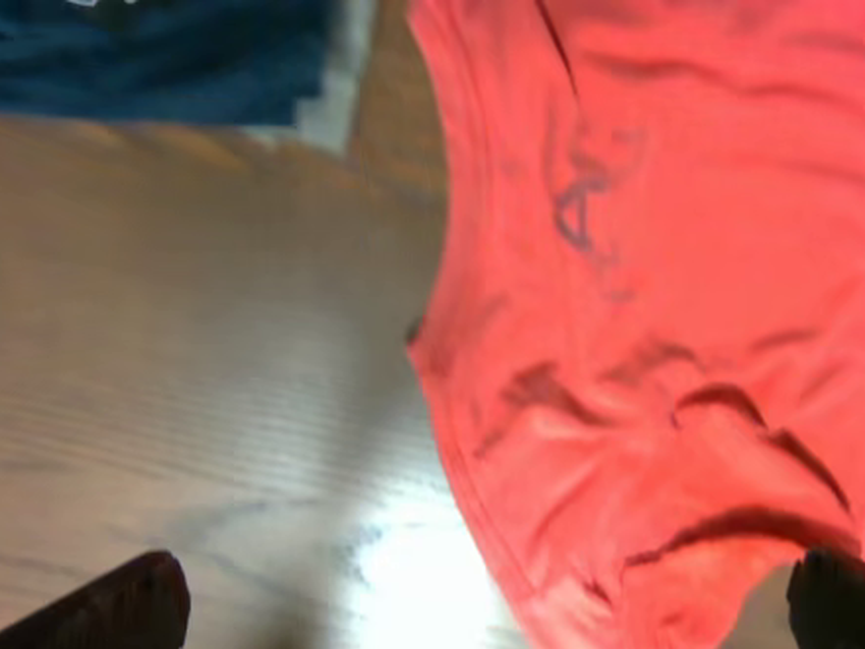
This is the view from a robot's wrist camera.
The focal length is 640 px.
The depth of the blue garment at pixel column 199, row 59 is 29.0 centimetres.
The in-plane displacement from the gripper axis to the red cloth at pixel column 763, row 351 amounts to 16.4 centimetres right and 9.3 centimetres down.
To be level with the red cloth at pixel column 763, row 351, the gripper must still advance 27.2 centimetres.
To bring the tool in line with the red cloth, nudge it right.
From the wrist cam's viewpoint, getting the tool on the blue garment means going up.
